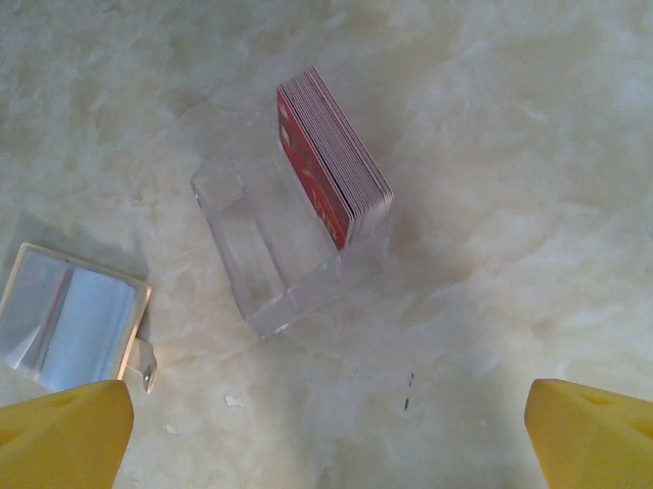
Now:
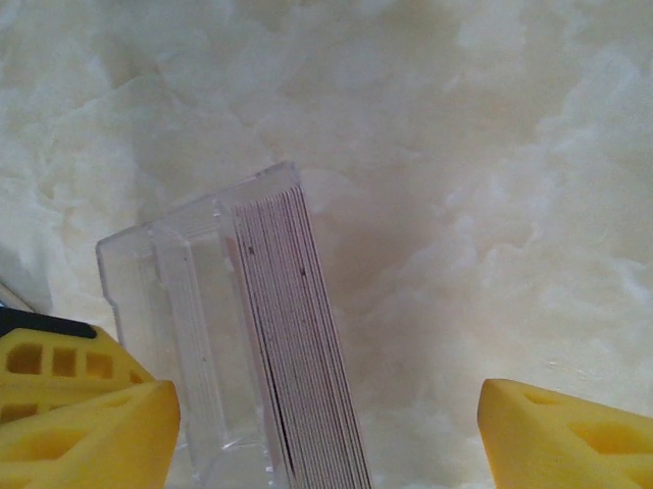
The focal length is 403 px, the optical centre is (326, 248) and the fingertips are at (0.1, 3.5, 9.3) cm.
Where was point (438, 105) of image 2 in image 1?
[387, 58]
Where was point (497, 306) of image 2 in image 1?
[456, 154]
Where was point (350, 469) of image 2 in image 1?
[376, 184]
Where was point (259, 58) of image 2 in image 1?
[271, 71]
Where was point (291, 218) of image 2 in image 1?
[312, 81]
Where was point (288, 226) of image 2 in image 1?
[311, 85]
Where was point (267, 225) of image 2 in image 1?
[299, 86]
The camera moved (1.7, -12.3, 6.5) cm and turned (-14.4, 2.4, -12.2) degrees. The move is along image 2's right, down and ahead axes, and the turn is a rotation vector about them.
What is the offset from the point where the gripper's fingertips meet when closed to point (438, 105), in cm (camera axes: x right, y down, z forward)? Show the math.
In image 1: (387, 58)
Lens distortion: small
With the camera's turn undone = (387, 58) rotated by (14.4, -2.4, 12.2) degrees = (435, -63)
Parallax in y = -63 - 105 = -168 px
Pixels from centre = -63 - 248 = -311 px
Depth = (focal length * move down - pixels from centre * move ahead) / parallax = (403 * (-12.3) - (-311) * 6.5) / (-168) = (-4956.9 - (-2021.5)) / (-168) = -2935.4 / (-168) = 17.5 cm
Right of the camera = (x - centre x) * depth / focal length = (438 - 326) * 17.5 / 403 = 4.9 cm
Down from the camera = (y - centre y) * depth / focal length = (105 - 248) * 17.5 / 403 = -6.2 cm
Offset = (right, down, depth) - fingertips = (4.9, -6.2, 17.5) - (0.1, 3.5, 9.3) = (4.8, -9.7, 8.2) cm
Is that point where the fingertips would close? no
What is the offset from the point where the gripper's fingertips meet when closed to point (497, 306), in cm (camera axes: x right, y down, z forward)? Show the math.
In image 1: (456, 154)
Lens distortion: small
With the camera's turn undone = (456, 154) rotated by (14.4, -2.4, 12.2) degrees = (477, 73)
Parallax in y = 73 - 306 = -233 px
Pixels from centre = 73 - 248 = -175 px
Depth = (focal length * move down - pixels from centre * move ahead) / parallax = (403 * (-12.3) - (-175) * 6.5) / (-233) = (-4956.9 - (-1137.5)) / (-233) = -3819.4 / (-233) = 16.4 cm
Right of the camera = (x - centre x) * depth / focal length = (497 - 326) * 16.4 / 403 = 7.0 cm
Down from the camera = (y - centre y) * depth / focal length = (306 - 248) * 16.4 / 403 = 2.4 cm
Offset = (right, down, depth) - fingertips = (7.0, 2.4, 16.4) - (0.1, 3.5, 9.3) = (6.9, -1.1, 7.1) cm
Is that point where the fingertips would close? no
